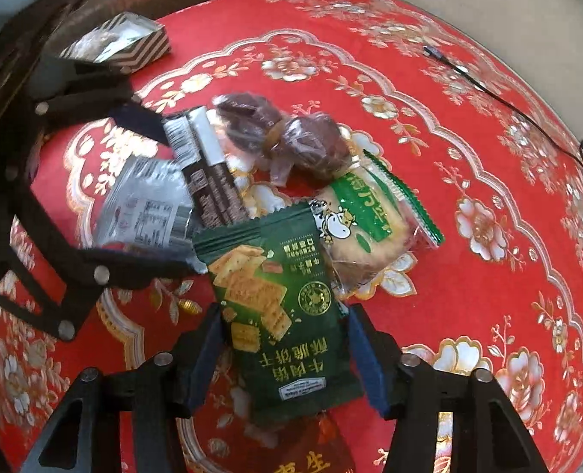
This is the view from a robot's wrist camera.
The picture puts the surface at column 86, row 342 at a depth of 113mm.
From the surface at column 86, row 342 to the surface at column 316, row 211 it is 153mm.
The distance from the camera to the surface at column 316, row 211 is 118mm.
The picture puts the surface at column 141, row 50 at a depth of 189mm.
